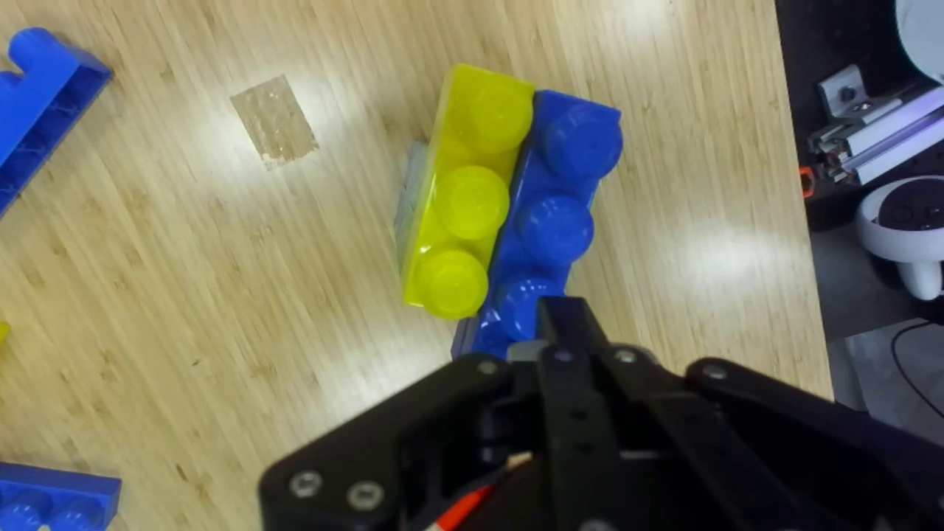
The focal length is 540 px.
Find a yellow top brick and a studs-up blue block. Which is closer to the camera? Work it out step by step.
Yellow top brick: pixel (487, 111), depth ~ 18.7 cm
Studs-up blue block: pixel (63, 500), depth ~ 37.3 cm
Comparison: 18.7 < 37.3
Closer: yellow top brick
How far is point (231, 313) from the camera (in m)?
0.38
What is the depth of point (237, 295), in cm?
37.5
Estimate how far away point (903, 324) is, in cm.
79.9
